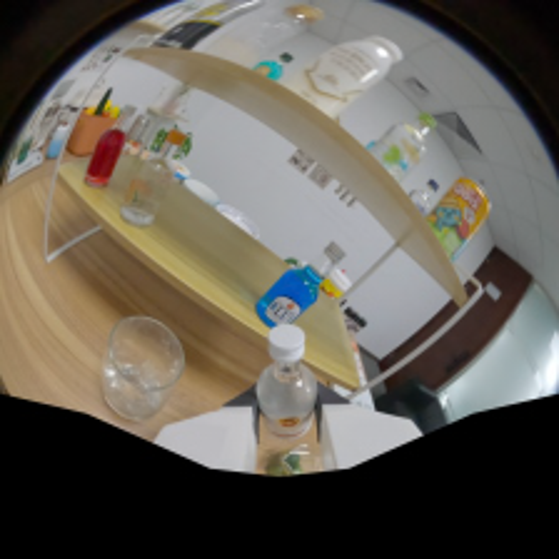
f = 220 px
**Question:** Camera distance of the point at <280, 228>?
**Answer:** ~2.00 m

**Question:** Next: the point at <388, 126> or the point at <138, 198>, which is closer to the camera?
**Answer:** the point at <138, 198>

**Question:** Find the distance between the point at <328, 195> and the camera.
**Answer:** ~1.82 m

**Question:** What is the depth value of the point at <355, 108>?
**Answer:** ~1.39 m

**Question:** How far are the point at <388, 126> and the blue-labelled bottle at pixel <290, 300> from each other?
**Answer:** ~2.16 m

